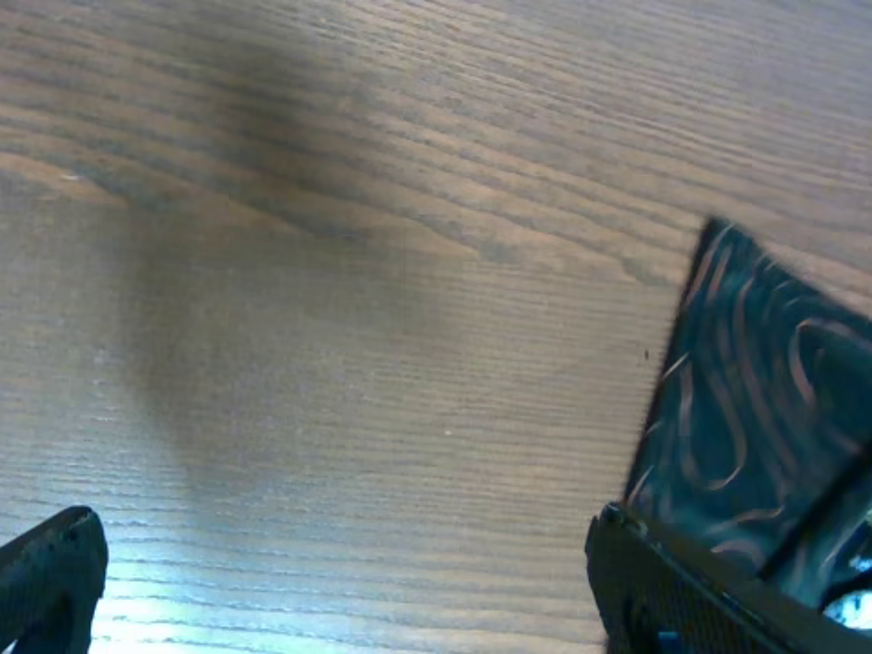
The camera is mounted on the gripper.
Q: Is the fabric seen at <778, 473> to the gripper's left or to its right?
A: right
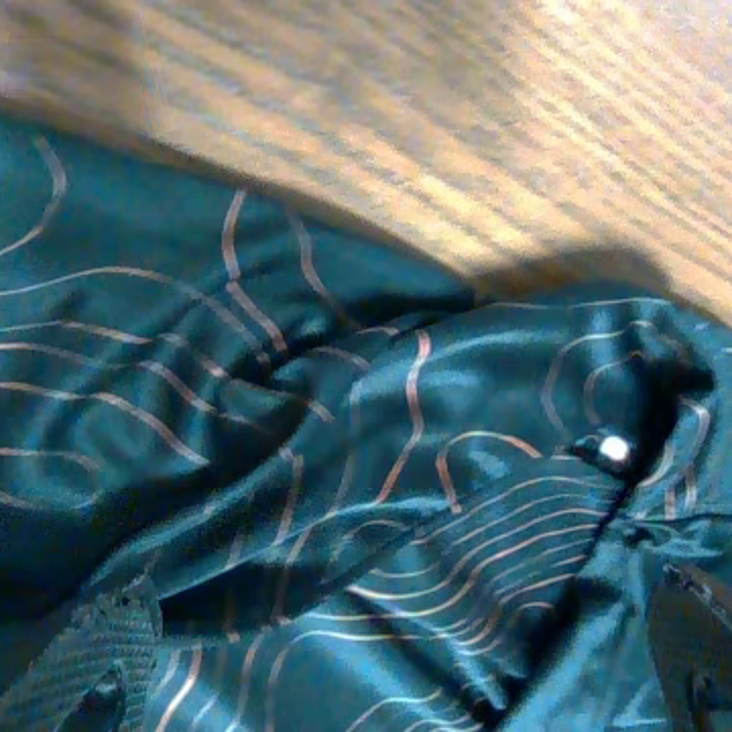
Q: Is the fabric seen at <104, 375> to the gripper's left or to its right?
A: left
